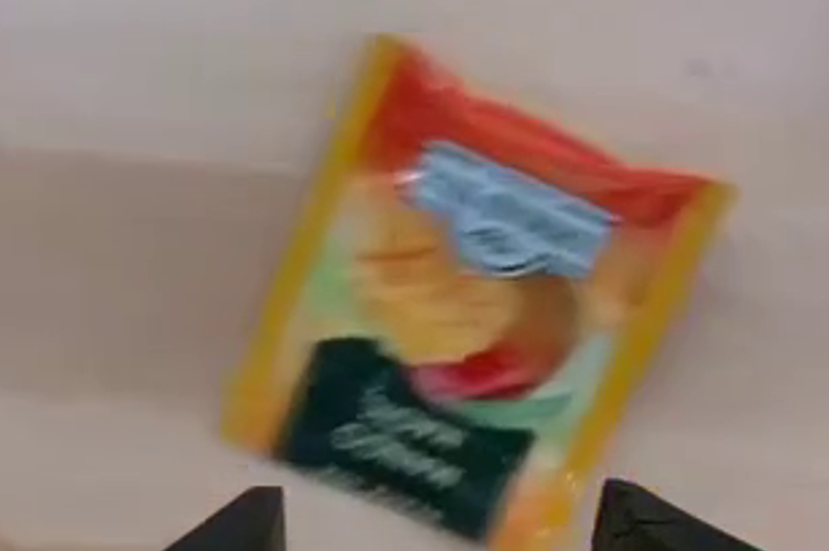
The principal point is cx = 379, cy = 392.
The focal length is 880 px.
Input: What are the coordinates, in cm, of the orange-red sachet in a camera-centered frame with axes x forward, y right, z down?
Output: (15.2, 1.6, -1.3)
